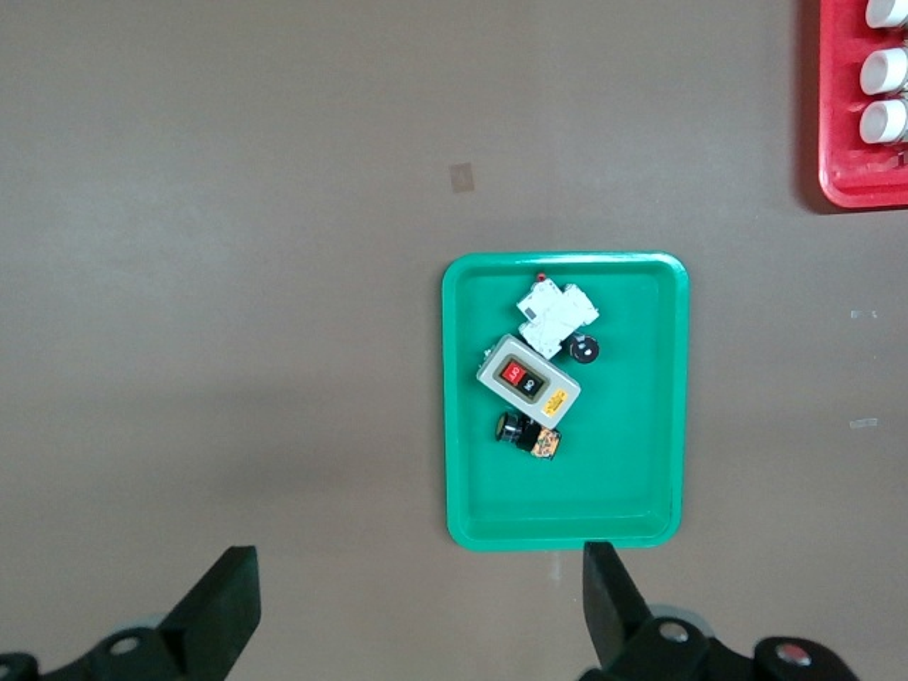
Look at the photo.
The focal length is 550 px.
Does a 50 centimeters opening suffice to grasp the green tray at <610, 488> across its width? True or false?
true

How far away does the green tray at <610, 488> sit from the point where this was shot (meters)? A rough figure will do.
approximately 0.64 meters

